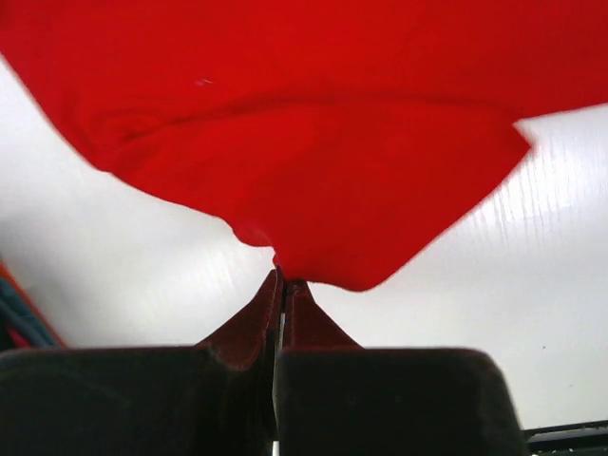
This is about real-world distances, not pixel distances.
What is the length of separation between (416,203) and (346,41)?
10.4 centimetres

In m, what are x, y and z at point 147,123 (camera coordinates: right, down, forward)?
(-0.101, -0.069, 0.235)

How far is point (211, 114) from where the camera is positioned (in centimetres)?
23.1

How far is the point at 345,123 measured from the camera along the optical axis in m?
0.223

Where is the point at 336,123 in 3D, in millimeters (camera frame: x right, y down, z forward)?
(18, -66, 224)

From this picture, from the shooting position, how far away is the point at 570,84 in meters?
0.200

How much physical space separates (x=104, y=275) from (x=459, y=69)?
0.913 ft

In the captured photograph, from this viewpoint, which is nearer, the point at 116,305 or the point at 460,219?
the point at 460,219

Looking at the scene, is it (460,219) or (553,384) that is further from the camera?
(553,384)

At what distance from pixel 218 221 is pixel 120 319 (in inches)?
4.80

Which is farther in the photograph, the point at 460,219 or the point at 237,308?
the point at 237,308

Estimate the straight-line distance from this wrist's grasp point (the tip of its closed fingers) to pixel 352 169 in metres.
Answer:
0.107

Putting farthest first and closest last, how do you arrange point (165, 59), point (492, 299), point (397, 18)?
point (492, 299) → point (165, 59) → point (397, 18)

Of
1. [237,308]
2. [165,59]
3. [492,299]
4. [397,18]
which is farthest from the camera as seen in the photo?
[237,308]

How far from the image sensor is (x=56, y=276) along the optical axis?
28.6 cm

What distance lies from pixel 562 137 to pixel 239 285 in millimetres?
223

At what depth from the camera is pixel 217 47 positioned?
21.6cm

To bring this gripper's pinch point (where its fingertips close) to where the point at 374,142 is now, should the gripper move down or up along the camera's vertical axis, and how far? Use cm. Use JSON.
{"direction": "up", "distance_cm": 7.3}

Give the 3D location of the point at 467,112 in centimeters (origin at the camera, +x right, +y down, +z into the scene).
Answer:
(9.3, -6.9, 21.3)

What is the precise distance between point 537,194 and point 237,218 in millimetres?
187

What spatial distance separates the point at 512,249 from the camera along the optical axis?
236 mm

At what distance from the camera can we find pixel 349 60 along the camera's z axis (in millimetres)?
211

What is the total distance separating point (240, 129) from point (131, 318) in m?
0.174

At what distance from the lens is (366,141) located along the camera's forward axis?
22.6 cm

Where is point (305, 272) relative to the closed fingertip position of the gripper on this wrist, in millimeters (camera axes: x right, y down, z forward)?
(6, 8, 108)

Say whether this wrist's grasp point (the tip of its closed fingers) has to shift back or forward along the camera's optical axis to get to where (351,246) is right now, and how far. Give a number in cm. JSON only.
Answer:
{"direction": "forward", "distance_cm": 9.9}

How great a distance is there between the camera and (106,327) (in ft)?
0.970
